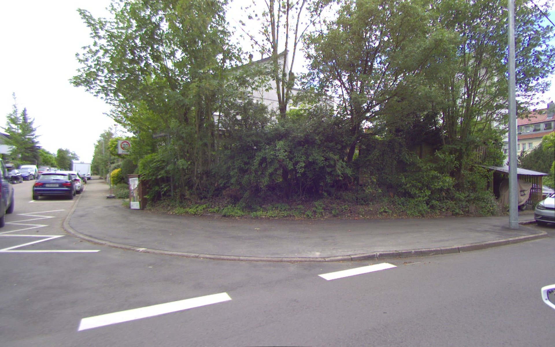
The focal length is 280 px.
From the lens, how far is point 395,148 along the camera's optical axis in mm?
11932

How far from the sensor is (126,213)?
9800 millimetres

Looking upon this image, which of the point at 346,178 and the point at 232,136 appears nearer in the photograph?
the point at 232,136

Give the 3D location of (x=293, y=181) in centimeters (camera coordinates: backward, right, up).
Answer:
(-1052, 51, -20)

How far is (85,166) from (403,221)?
45.3 metres

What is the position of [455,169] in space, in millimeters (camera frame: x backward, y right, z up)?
(-12249, 7580, 269)

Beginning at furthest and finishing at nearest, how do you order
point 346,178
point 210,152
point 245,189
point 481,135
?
1. point 481,135
2. point 210,152
3. point 346,178
4. point 245,189

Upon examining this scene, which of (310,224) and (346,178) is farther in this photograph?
(346,178)

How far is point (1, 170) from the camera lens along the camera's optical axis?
7.86 metres

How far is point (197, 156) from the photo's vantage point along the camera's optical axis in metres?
10.4

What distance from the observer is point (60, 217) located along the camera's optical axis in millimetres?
9366

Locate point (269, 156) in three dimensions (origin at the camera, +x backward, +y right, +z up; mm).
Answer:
(-8696, -311, 557)

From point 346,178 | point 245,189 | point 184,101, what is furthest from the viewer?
point 346,178

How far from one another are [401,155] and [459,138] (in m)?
2.76

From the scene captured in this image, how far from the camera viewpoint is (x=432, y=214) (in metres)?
10.7

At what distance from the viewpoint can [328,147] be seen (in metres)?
11.5

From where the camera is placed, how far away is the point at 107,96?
907 centimetres

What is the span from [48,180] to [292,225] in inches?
548

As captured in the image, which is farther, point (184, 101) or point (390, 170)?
point (390, 170)

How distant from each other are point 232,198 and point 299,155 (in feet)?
9.08

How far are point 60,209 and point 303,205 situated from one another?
31.5 ft

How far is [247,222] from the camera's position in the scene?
8.28m

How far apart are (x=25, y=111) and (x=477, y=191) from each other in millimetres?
77432
